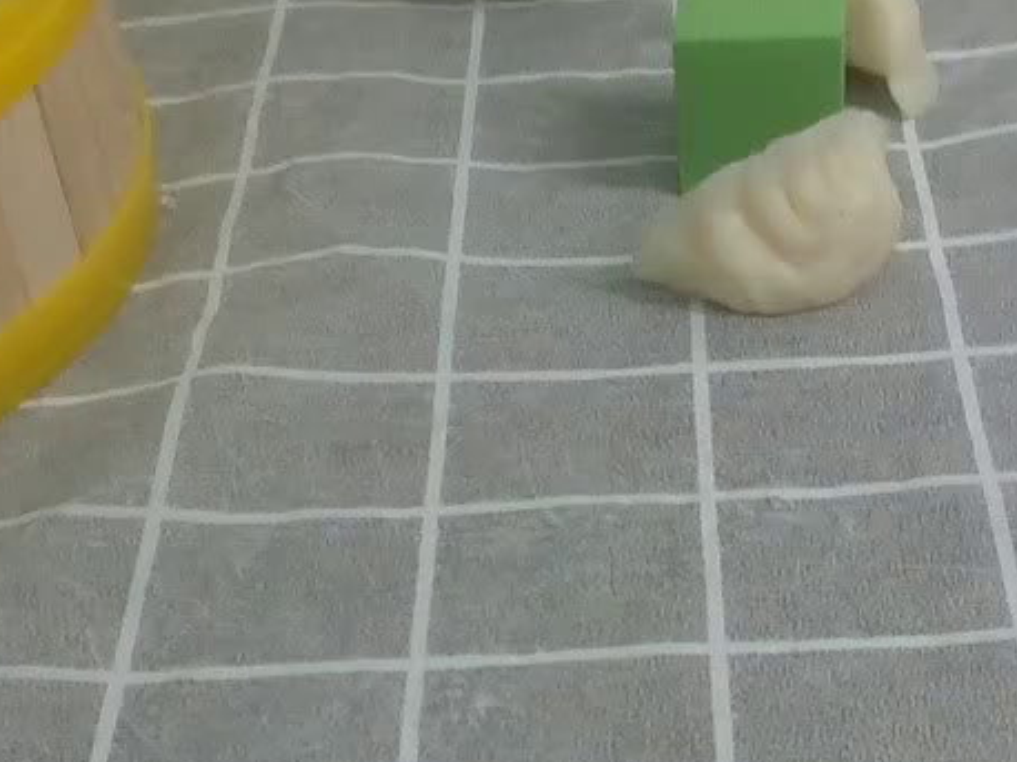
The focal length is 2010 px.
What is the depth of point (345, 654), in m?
0.329
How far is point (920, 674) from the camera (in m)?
0.316
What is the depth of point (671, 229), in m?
0.395
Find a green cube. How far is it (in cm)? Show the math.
Location: (767, 9)
Edges: (676, 75), (844, 75)
Size in pixels = 844 - 676 = 168 px
Physical size ≈ 3.3 cm
Distance = focal length × physical size / size in pixels = 2010 × 3.3 / 168 = 39.5 cm
